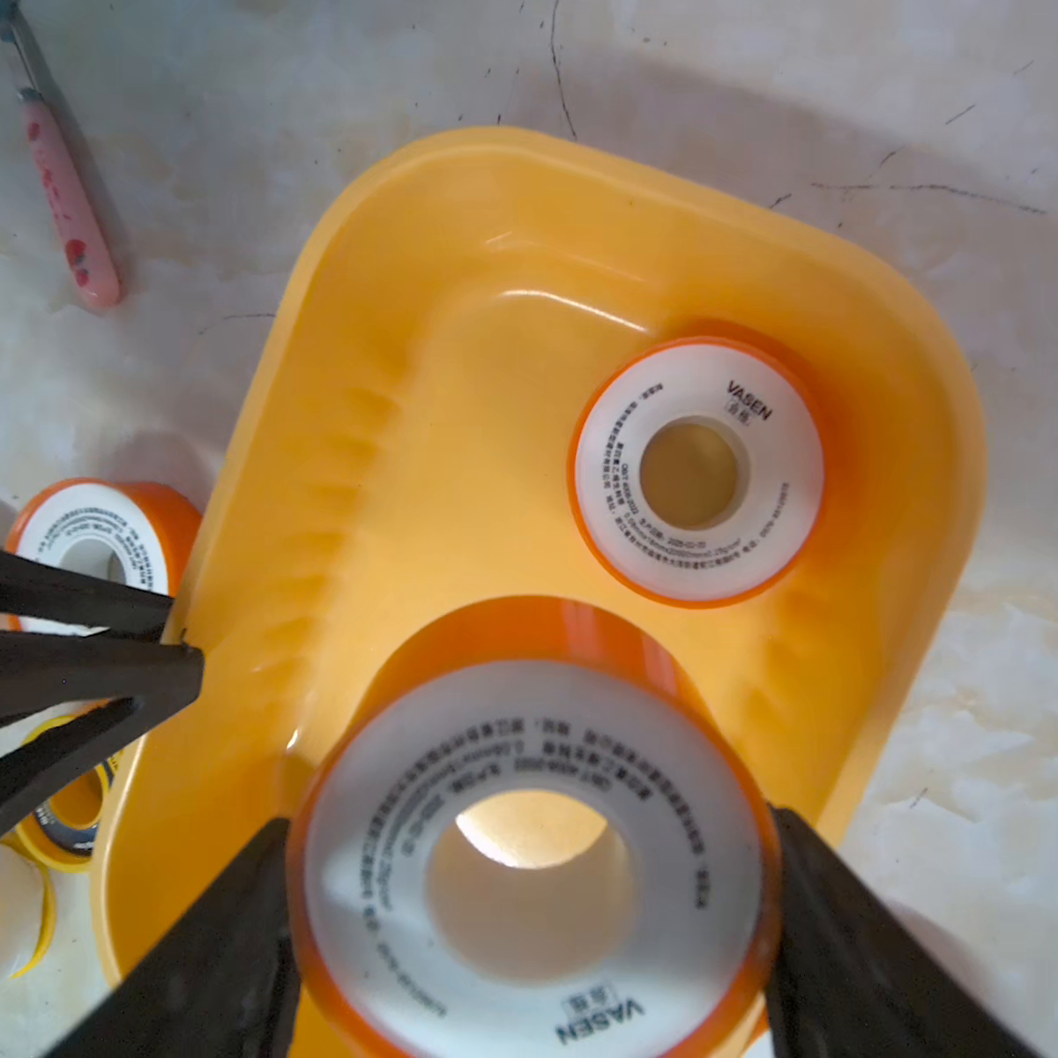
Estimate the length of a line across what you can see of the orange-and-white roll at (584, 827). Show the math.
Actual size ~ 6.0 cm
Endpoints: (294, 827), (773, 827)
Size in pixels = 773 - 294 = 479 px
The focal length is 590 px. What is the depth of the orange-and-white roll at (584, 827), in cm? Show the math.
Depth = focal length * actual size / size in pixels = 590 * 6.0 / 479 = 7.4 cm
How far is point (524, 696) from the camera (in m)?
0.071
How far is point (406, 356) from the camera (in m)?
0.199
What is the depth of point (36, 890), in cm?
24.1
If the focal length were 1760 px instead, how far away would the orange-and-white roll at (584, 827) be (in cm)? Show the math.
Depth = focal length * actual size / size in pixels = 1760 * 6.0 / 479 = 22.0 cm
